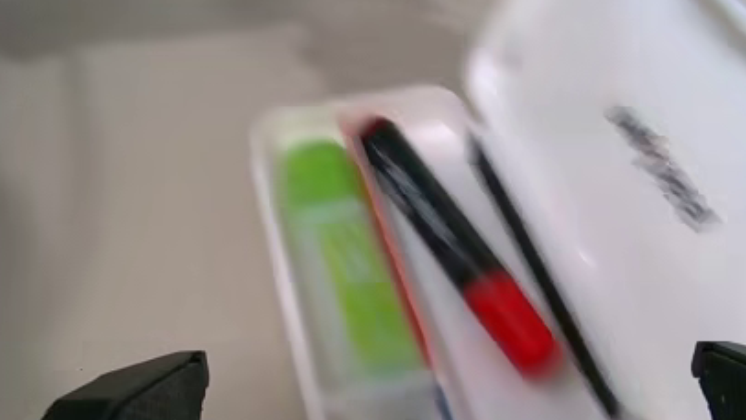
From this photo, how wide is the red marker @ (484, 283)?
1.7 centimetres

From the green marker @ (345, 279), how far is the red marker @ (484, 283)?
4.9 centimetres

Work out how far the green marker @ (345, 279) is from the camera's viewpoint.
25.5 centimetres

Estimate how far from the lens the red marker @ (484, 283) is.
25.4 centimetres

